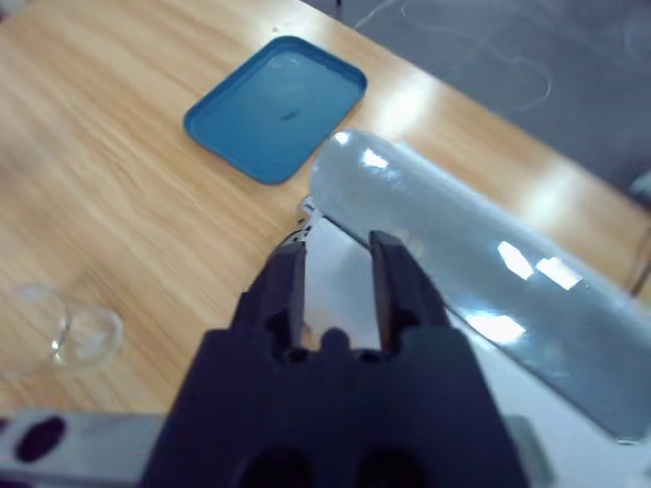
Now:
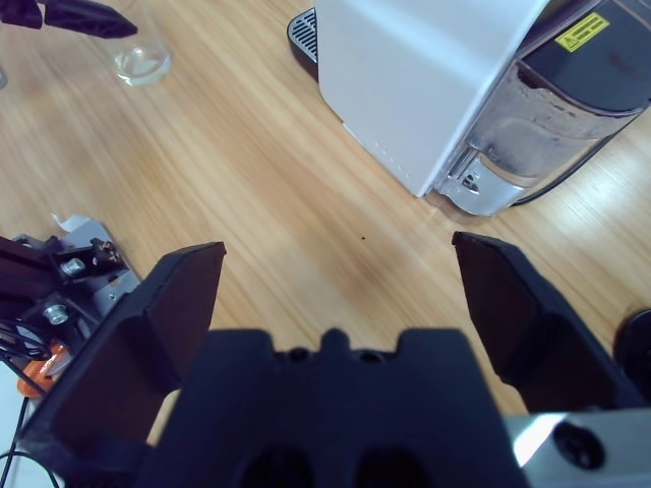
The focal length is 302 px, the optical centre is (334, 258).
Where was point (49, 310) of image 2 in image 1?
out of view
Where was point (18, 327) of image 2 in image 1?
out of view
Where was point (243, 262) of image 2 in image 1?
out of view
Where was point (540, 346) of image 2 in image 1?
on the gripper
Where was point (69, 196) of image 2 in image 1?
out of view
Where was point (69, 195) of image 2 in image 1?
out of view
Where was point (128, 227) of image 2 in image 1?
out of view
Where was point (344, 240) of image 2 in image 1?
out of view
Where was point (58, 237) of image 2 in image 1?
out of view
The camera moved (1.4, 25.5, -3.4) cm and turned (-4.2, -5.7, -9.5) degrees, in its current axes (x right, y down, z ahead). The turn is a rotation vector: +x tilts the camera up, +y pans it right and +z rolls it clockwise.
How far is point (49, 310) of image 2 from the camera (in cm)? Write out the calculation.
Match in image 1: out of view, so can't triangulate
Depth ≈ 24.2 cm
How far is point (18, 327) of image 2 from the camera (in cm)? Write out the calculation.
Match in image 1: out of view, so can't triangulate
Depth ≈ 23.8 cm
